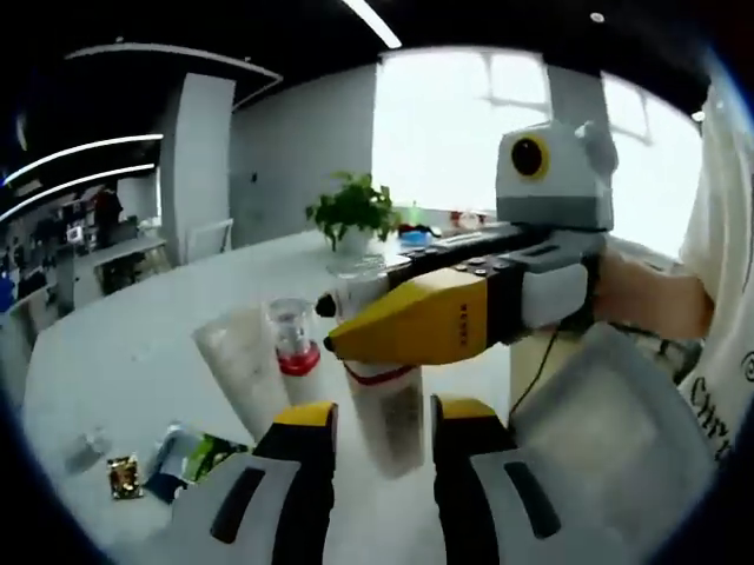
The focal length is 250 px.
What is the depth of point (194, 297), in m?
0.558
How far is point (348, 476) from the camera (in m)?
0.192
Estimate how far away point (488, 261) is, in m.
0.088
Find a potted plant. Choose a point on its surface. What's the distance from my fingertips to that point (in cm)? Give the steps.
Where the fingertips would meet: pixel (377, 378), depth ~ 12.4 cm
Potted plant: pixel (357, 212), depth ~ 92.7 cm
Ahead = object depth - fingertip depth = 92.7 - 12.4 = 80.3 cm
Right of the fingertips ~ -9.2 cm
Down from the fingertips ~ -31.5 cm
Straight-line distance = sqrt(ahead**2 + right**2 + down**2) = sqrt(80.3**2 + (-9.2)**2 + (-31.5)**2) = 86.7 cm
